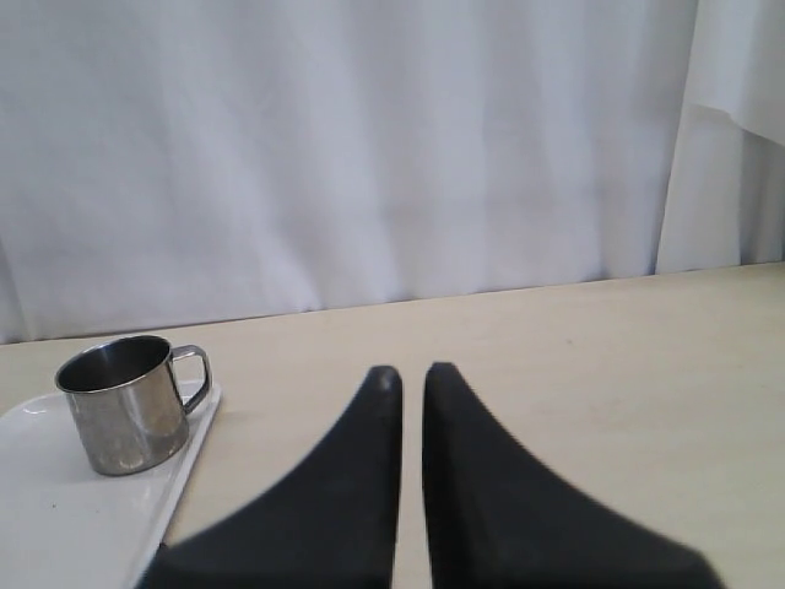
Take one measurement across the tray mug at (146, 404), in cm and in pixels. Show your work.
Physical span ≈ 10.8 cm
Edge pixels: (118, 339), (169, 457)
Span in pixels = √((169 − 118)² + (457 − 339)²) = 129 px
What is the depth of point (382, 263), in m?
0.700
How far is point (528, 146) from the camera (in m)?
0.653
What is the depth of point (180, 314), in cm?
71.3
